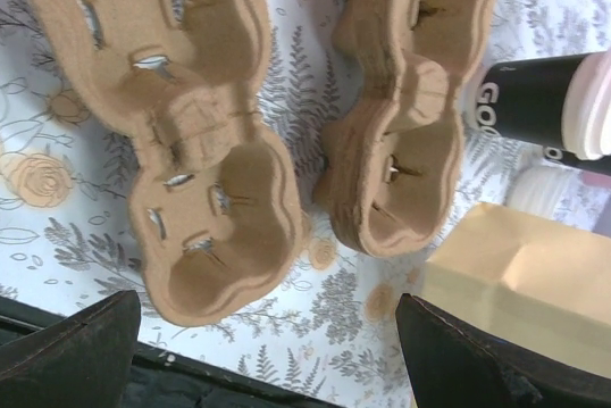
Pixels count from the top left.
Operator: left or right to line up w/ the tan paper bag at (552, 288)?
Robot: right
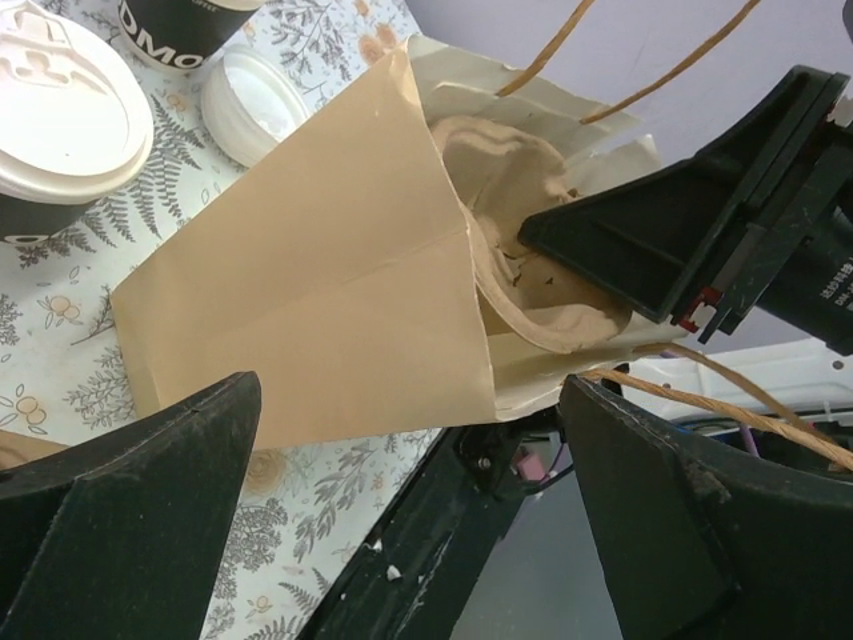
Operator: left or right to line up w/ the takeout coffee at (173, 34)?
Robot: left
